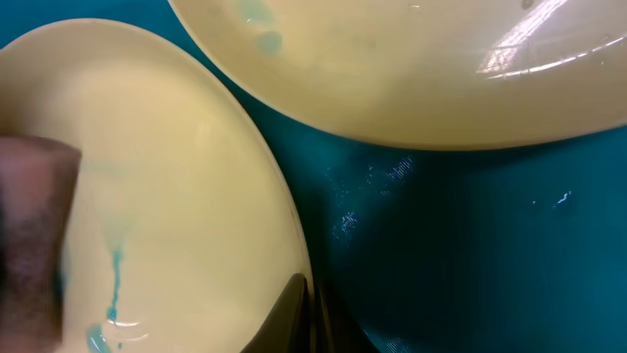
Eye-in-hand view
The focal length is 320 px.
So how far away from us is pixel (x=313, y=244) in this picture?
(a) 0.105 m
(b) 0.156 m
(c) 0.345 m
(d) 0.232 m
=> (a) 0.105 m
Guess how far pixel (x=215, y=227) is from the lens.
(a) 0.054 m
(b) 0.116 m
=> (b) 0.116 m
Can you estimate how far pixel (x=242, y=48) is from pixel (x=215, y=227)?
(a) 0.105 m
(b) 0.175 m
(c) 0.063 m
(d) 0.292 m
=> (c) 0.063 m
Depth reading at pixel (x=219, y=20)?
(a) 0.105 m
(b) 0.196 m
=> (a) 0.105 m
Range to pixel (x=43, y=35)?
(a) 0.119 m
(b) 0.054 m
=> (a) 0.119 m
